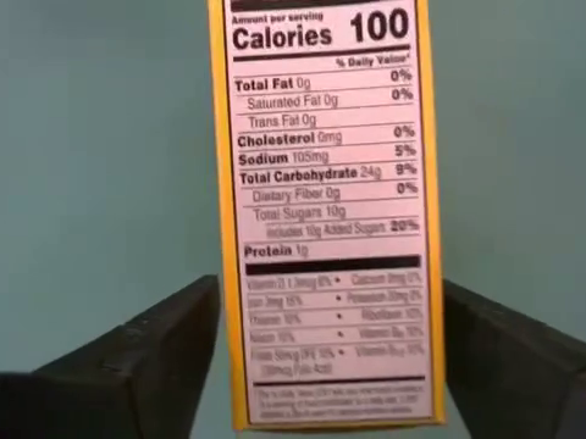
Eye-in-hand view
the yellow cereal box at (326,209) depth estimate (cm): 8.4
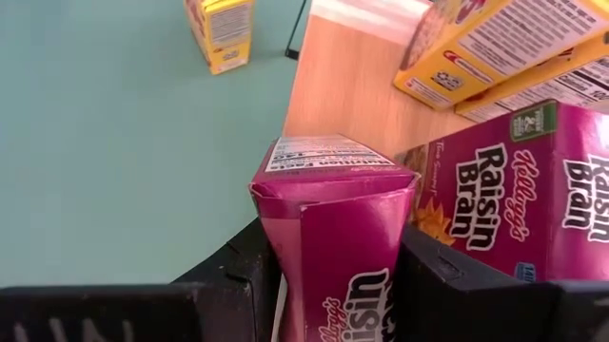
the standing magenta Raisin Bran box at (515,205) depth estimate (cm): 12.1
